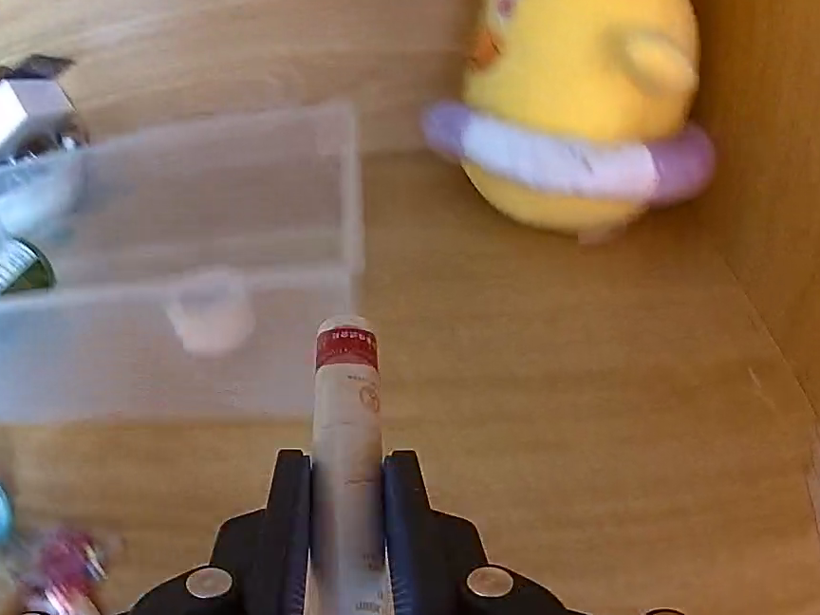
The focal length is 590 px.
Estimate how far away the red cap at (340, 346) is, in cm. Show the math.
True span ≈ 1.4 cm
Endpoints: (316, 346), (376, 346)
Apparent span = 376 − 316 = 60 px
Depth = focal length × true span / apparent span = 590 × 1.4 / 60 = 13.8 cm
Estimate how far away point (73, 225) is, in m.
0.35
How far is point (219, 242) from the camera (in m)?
0.35
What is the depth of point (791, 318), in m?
0.21
